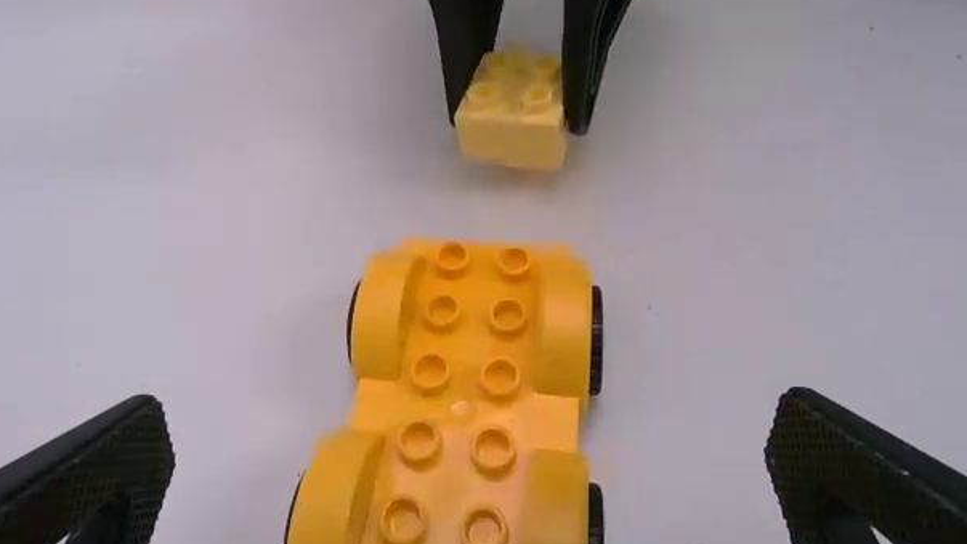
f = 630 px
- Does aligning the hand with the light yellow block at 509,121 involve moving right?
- Yep.
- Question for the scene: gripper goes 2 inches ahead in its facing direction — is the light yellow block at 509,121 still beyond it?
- Yep.
